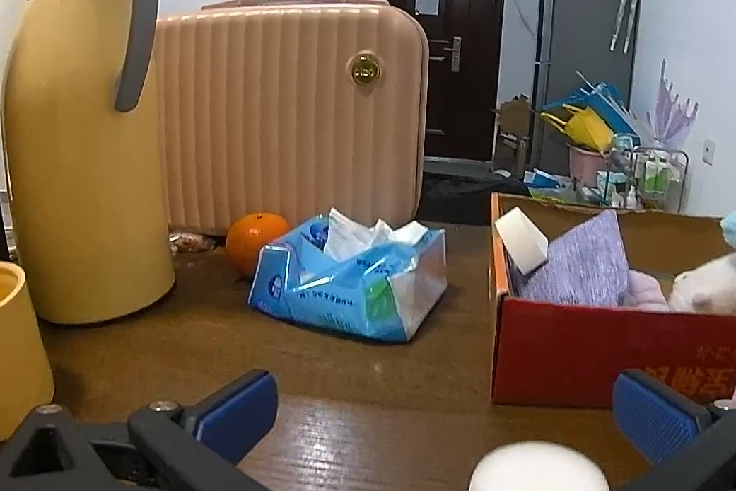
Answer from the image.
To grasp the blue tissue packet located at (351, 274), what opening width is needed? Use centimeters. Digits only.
8.3

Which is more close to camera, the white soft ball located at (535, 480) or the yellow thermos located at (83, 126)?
white soft ball

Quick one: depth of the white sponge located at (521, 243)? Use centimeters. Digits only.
36.4

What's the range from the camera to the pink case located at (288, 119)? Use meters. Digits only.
0.462

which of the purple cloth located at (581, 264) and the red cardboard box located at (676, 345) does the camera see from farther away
purple cloth

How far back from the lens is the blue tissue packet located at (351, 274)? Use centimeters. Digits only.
36.8

